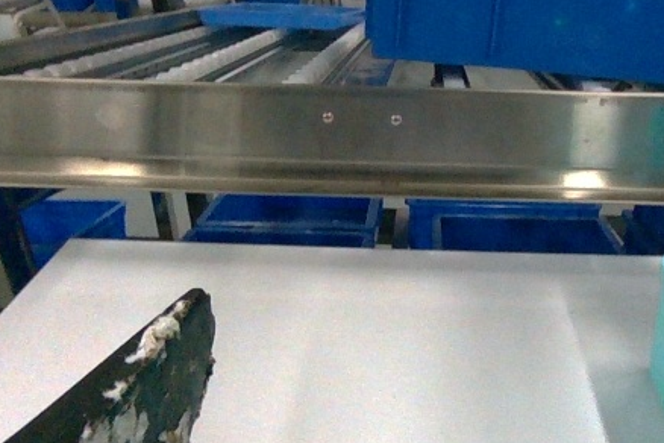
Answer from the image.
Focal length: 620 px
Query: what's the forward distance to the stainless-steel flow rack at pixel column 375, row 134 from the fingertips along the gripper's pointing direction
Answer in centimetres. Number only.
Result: 36.9
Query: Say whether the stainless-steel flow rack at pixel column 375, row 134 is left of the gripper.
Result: Yes.
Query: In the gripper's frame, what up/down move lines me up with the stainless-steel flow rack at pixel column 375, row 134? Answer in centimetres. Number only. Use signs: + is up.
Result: -15.8
